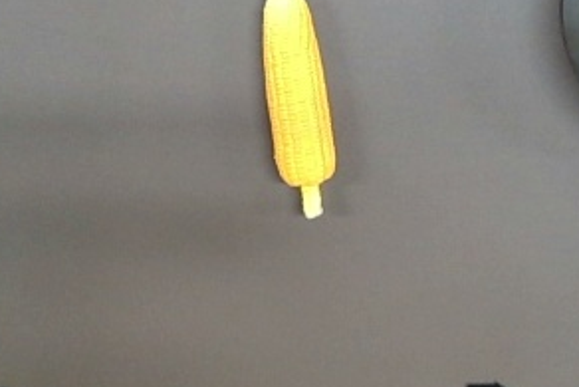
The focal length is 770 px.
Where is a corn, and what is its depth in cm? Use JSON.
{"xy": [290, 44], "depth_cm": 61.0}
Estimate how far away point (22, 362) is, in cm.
71.0
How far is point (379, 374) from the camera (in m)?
0.692
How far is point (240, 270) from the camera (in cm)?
68.4
